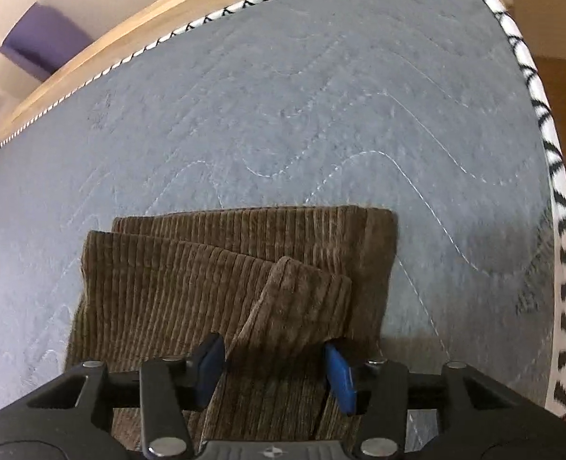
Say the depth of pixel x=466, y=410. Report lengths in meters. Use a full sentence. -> From the viewpoint of this photo, pixel x=466, y=410 is 0.063 meters away.
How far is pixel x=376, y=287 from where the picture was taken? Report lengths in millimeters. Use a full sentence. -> From the lens, pixel x=376, y=287 is about 170 millimeters away.
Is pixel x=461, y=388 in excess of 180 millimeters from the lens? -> No
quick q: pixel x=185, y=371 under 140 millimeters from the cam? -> Yes
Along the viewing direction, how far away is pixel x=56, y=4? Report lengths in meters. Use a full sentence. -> Seen from the camera, pixel x=56, y=4 lies at a depth of 0.769 meters.
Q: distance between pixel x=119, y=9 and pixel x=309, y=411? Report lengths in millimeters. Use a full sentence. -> distance from pixel x=119, y=9 to pixel x=309, y=411 is roughly 1108 millimeters
